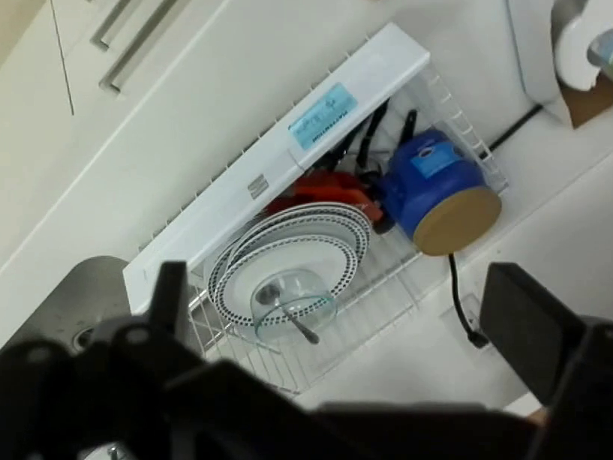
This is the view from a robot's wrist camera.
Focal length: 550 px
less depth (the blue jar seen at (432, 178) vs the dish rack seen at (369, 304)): blue jar
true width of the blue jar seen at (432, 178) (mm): 203
